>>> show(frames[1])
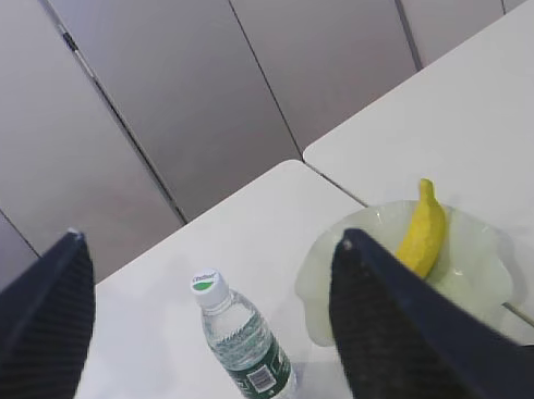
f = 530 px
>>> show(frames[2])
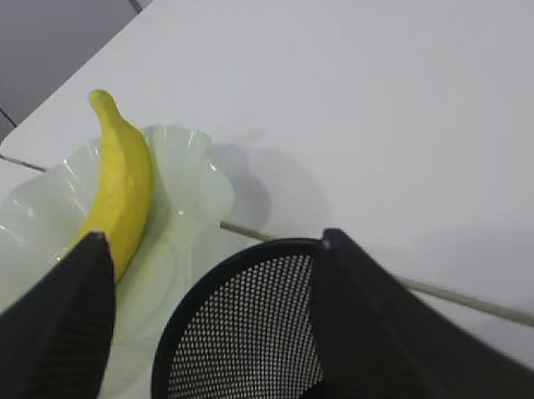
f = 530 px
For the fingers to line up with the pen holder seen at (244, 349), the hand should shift 1.5 centimeters right.
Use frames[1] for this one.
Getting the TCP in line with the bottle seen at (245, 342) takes 4.1 centimeters right and 32.7 centimeters down.
